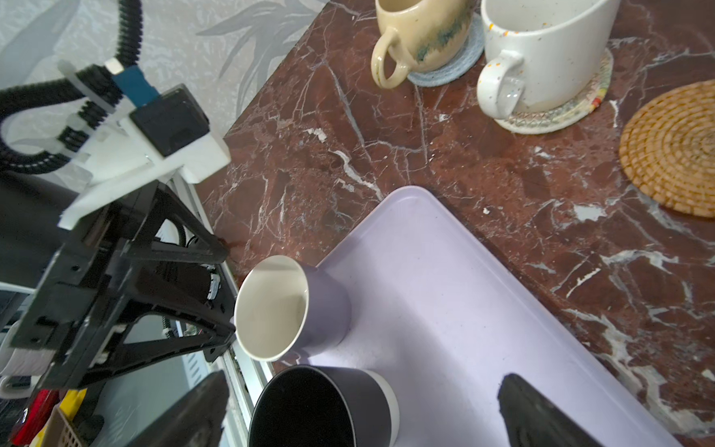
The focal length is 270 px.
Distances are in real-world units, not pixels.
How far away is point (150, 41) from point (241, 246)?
0.37 metres

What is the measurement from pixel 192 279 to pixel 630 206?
19.07 inches

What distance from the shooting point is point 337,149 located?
1.299 feet

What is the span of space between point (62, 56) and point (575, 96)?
2.279 ft

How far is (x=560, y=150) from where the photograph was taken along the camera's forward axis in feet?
0.84

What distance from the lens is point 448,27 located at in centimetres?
28.6

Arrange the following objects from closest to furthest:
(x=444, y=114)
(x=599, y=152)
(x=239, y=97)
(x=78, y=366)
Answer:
(x=78, y=366), (x=599, y=152), (x=444, y=114), (x=239, y=97)

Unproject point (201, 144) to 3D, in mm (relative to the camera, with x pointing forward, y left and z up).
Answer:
(163, 92, 43)

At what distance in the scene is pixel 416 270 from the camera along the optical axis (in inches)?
11.06

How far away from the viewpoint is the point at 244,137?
52.2 cm

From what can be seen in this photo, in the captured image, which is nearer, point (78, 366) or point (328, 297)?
point (78, 366)

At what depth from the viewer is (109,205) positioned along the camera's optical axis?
174 millimetres

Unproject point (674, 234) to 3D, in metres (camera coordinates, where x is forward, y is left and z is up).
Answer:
(0.201, -0.234, -0.007)

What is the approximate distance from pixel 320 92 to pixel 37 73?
0.43 m

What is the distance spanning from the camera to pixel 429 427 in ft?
0.76

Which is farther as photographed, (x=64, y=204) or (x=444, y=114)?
(x=444, y=114)

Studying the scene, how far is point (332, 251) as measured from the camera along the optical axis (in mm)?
326

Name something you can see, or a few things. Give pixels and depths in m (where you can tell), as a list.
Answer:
- grey-blue coaster [451, 68]: 0.337 m
- rattan coaster [696, 148]
- cream coaster [570, 114]: 0.255 m
- lavender cup [317, 308]: 0.238 m
- tray [443, 279]: 0.266 m
- black cup [317, 413]: 0.246 m
